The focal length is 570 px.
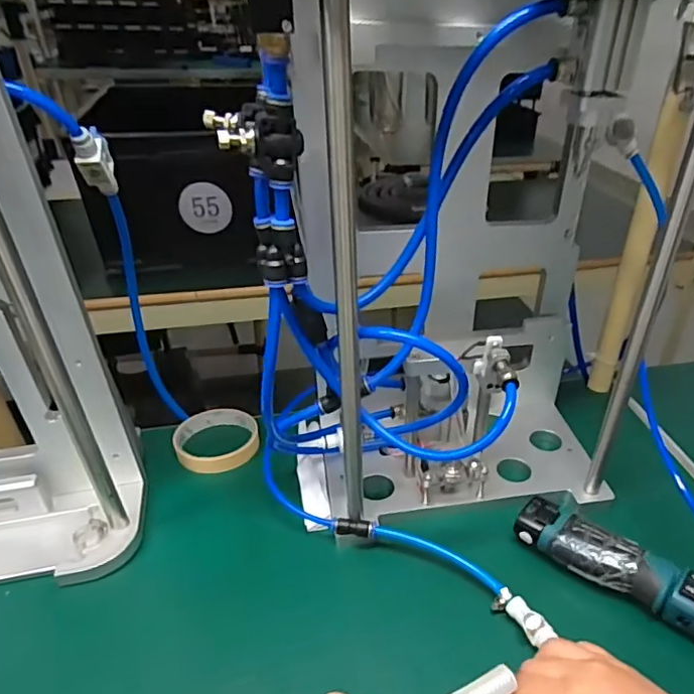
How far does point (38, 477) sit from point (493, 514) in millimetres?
402

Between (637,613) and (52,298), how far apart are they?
1.667ft

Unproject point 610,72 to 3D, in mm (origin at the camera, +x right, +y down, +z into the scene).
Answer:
(175, -177, 380)

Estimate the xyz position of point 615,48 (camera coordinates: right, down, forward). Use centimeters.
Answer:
(17.5, -18.8, 37.4)

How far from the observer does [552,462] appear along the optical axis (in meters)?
0.556

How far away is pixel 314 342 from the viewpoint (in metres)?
0.437

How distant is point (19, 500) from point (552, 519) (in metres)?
0.457

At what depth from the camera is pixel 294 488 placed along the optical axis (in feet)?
1.794

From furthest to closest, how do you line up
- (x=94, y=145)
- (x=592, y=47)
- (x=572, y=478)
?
(x=572, y=478) > (x=94, y=145) > (x=592, y=47)

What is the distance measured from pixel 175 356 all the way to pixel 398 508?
108.3cm

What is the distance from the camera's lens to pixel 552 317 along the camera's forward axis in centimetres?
57.0

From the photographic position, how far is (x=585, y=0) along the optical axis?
0.366 meters

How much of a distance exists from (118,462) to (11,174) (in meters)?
0.245

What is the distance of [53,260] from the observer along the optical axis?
17.32 inches

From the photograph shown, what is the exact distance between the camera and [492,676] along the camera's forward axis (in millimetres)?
317

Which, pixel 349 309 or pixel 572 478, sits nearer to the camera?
pixel 349 309

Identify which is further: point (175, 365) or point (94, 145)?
point (175, 365)

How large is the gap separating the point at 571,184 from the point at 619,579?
1.128 ft

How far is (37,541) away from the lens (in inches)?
19.85

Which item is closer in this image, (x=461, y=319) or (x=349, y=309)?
(x=349, y=309)

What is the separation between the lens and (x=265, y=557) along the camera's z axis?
0.498 m

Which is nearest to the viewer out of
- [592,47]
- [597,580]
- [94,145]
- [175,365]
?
[592,47]

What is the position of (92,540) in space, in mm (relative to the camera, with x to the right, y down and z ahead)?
(-211, 167, 490)
